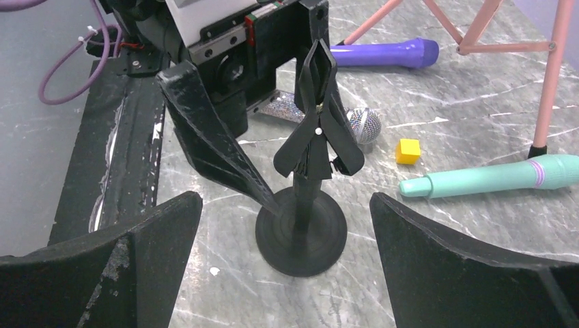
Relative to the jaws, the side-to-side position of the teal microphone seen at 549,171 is 32.3 centimeters to the right.
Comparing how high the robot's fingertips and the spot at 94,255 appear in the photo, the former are higher.
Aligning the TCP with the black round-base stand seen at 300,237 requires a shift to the right.
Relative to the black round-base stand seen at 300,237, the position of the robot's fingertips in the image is higher.
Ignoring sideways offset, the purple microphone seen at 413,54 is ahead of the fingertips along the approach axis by 36.1 centimeters.
